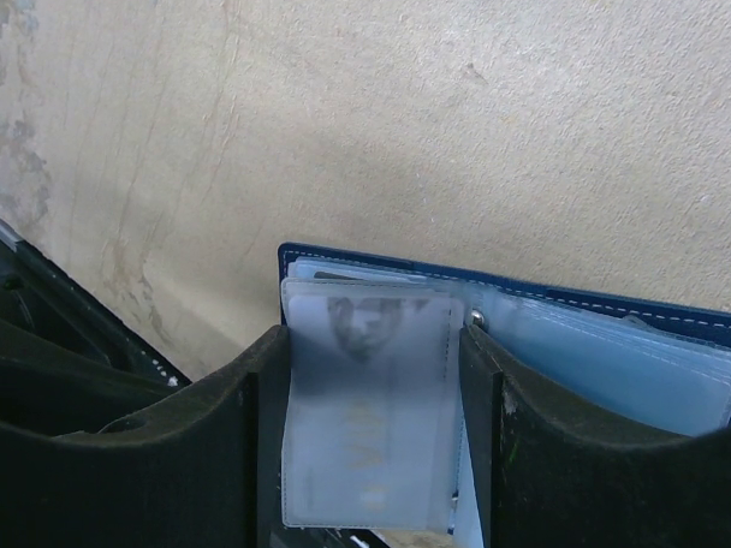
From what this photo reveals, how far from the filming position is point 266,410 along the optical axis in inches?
4.23

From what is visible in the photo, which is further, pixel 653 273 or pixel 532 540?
pixel 653 273

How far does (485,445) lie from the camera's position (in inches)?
4.34

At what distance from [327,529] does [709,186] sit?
0.20 m

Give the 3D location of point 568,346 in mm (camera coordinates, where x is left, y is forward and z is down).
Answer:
(-56, 128, 20)

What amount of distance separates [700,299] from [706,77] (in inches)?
2.05

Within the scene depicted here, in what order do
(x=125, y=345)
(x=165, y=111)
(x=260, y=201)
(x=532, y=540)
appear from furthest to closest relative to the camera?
(x=125, y=345) → (x=165, y=111) → (x=260, y=201) → (x=532, y=540)

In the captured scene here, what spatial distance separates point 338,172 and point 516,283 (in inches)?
2.83

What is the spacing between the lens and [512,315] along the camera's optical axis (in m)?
0.14

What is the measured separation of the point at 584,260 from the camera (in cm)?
12.7

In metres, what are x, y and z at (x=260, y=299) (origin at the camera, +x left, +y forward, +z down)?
(0.046, 0.206, 0.011)

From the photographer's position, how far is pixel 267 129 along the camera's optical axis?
0.18m

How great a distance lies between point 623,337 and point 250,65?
0.512 feet

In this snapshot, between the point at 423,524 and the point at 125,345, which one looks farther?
the point at 125,345

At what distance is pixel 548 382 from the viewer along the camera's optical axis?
0.10m

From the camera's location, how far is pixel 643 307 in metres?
0.12

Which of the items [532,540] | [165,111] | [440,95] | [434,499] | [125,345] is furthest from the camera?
[125,345]

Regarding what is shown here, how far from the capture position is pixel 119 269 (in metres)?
0.27

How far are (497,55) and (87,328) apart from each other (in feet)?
0.93

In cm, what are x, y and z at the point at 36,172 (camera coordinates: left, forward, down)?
(20.2, 29.5, -6.2)

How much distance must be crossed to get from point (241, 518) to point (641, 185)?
0.389 ft

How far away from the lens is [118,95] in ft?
0.75

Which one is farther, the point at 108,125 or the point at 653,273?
the point at 108,125
